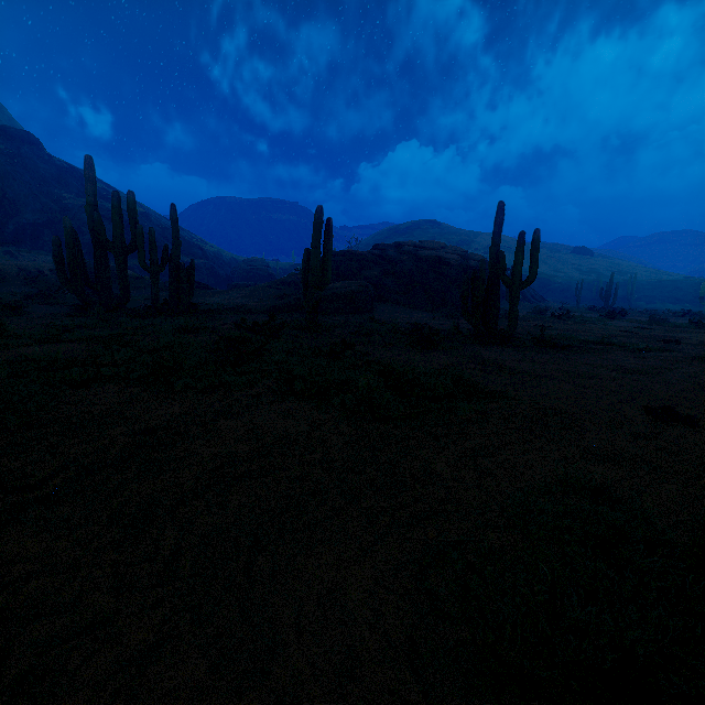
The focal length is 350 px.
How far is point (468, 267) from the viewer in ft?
70.5

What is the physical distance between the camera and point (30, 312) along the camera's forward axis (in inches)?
485

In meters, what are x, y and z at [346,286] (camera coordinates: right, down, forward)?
(-0.31, -3.35, 18.03)

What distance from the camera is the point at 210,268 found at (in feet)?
148

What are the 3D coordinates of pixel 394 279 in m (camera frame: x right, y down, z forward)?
(2.68, -4.64, 22.31)

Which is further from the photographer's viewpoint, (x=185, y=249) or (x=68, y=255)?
(x=185, y=249)

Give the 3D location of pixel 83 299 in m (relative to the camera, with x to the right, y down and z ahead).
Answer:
(-9.97, -1.98, 13.05)

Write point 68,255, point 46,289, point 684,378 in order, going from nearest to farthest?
point 684,378, point 68,255, point 46,289

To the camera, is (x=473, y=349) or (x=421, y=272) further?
(x=421, y=272)

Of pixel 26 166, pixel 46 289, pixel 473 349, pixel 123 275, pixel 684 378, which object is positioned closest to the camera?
pixel 684 378

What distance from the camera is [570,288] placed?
5884 centimetres

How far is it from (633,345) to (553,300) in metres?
54.0

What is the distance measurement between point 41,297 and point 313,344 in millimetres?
16348

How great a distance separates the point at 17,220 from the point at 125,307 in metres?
31.8

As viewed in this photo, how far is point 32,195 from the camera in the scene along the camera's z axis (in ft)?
122

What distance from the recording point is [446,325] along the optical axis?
44.3 ft

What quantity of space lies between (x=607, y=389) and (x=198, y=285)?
26653 millimetres

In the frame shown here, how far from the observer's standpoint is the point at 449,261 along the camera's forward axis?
69.9 feet

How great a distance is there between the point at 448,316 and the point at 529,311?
41.1 feet

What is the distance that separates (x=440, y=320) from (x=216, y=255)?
46480 millimetres

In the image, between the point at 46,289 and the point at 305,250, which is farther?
the point at 46,289

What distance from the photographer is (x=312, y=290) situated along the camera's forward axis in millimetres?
10258

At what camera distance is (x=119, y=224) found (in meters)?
13.2
